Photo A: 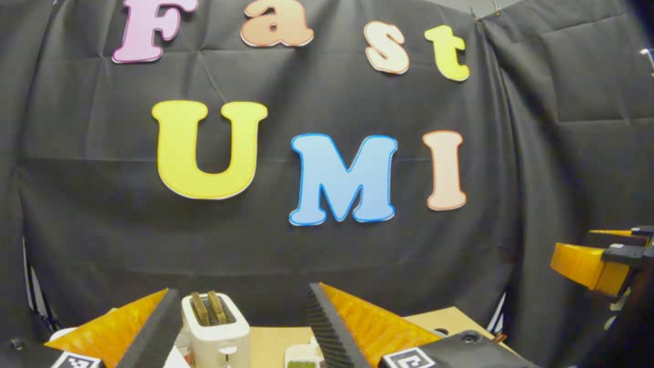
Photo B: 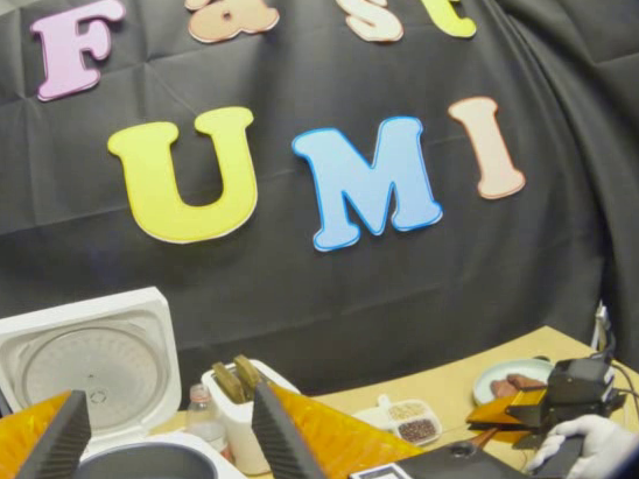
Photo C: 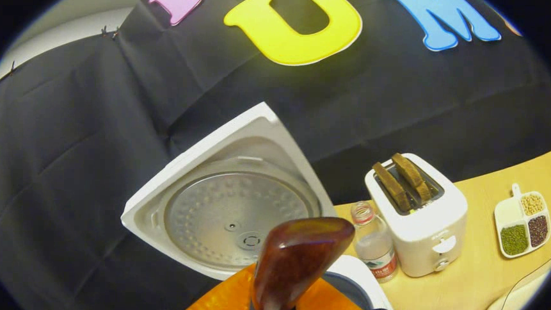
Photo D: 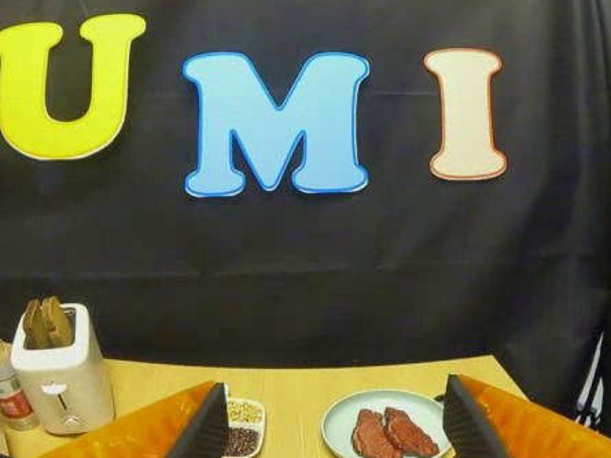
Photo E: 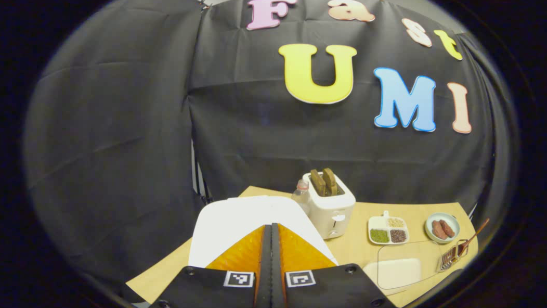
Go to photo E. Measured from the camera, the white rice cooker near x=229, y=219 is 34.6 cm away.
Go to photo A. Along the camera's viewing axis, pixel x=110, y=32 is 71.4 cm out.
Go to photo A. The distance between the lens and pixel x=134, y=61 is 76.1 cm.
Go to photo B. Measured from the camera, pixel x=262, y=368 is 70.9 cm away.
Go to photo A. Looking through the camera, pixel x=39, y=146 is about 62.5 cm away.
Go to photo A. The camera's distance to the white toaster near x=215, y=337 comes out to 52.4 cm.
